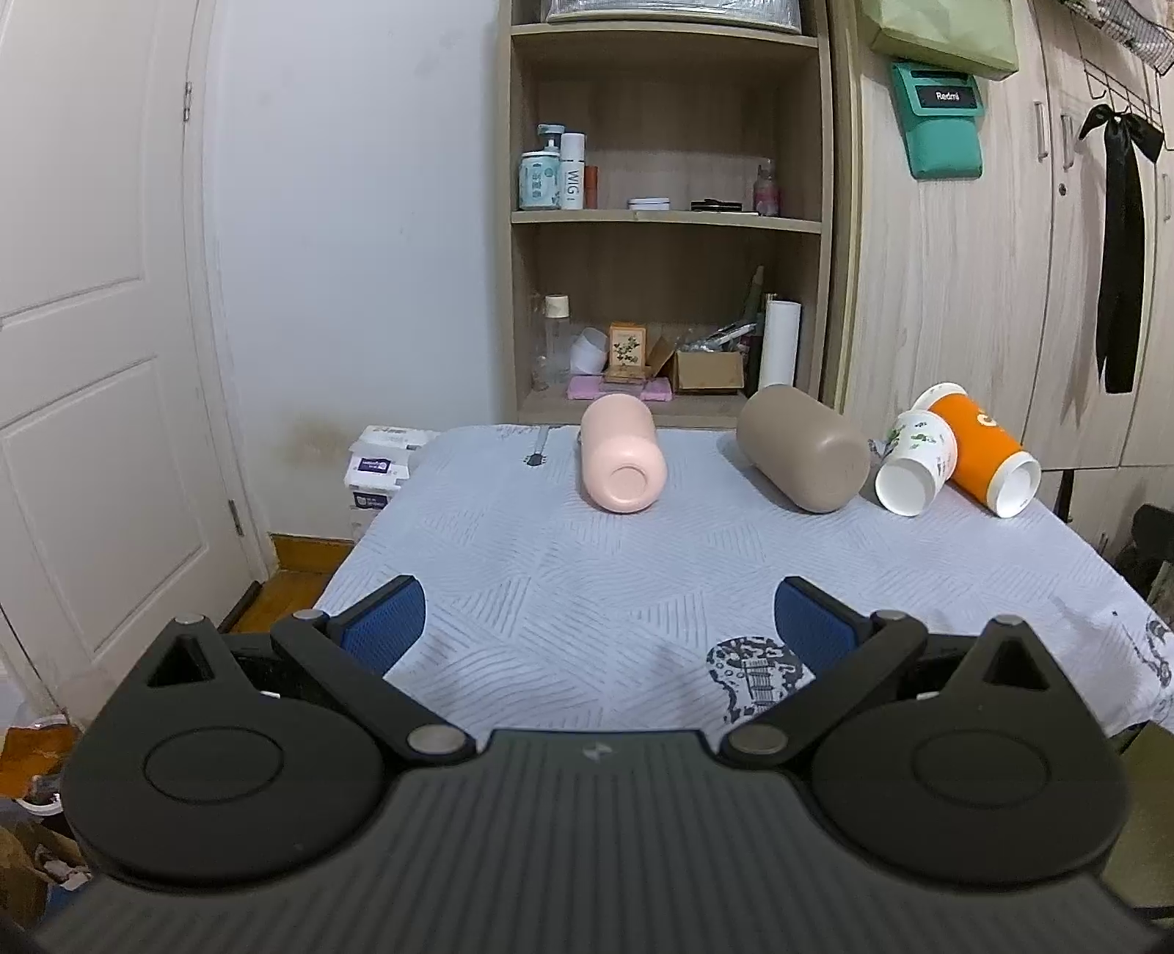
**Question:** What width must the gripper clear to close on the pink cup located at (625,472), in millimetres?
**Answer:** 55 millimetres.

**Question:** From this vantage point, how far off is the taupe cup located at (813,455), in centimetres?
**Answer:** 37.3 centimetres.

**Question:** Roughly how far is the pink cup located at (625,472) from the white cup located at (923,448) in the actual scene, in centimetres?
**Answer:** 24.1 centimetres.

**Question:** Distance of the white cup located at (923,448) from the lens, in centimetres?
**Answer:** 38.0 centimetres.

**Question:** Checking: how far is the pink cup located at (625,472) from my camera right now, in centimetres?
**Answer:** 37.9 centimetres.

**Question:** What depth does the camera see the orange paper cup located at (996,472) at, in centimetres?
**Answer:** 37.2 centimetres.

